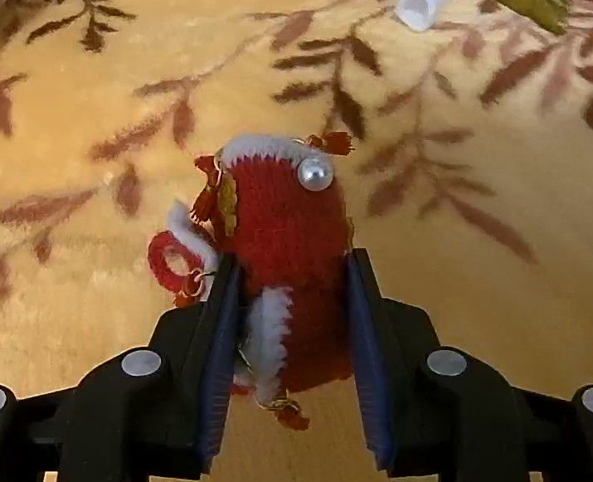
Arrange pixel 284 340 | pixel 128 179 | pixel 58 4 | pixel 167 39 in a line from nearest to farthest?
pixel 284 340 < pixel 128 179 < pixel 167 39 < pixel 58 4

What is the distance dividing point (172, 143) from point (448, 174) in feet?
0.504

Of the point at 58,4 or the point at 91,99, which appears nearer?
the point at 91,99

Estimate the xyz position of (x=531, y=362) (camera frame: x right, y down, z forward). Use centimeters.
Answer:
(8.3, 4.6, 16.6)

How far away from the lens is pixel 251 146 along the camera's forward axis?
0.381 feet

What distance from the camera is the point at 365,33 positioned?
1.133 ft

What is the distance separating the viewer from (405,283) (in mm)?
202

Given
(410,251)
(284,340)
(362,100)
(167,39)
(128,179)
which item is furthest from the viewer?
(167,39)

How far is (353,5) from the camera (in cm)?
38.5

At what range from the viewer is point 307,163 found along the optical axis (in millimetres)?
113

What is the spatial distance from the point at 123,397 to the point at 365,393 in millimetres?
43

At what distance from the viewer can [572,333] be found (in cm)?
17.1

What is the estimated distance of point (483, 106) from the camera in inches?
11.61

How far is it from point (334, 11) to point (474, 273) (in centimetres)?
26.9

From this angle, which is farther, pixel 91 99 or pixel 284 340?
pixel 91 99

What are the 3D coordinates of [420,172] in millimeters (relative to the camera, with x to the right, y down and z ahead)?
(65, -35, 261)

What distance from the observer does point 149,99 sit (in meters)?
0.302

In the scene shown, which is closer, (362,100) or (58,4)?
(362,100)

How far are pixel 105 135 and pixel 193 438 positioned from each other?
253mm

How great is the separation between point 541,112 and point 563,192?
0.247 ft

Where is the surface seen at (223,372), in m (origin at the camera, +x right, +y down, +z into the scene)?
(-0.013, 0.025, 0.092)

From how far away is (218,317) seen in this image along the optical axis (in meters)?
0.096
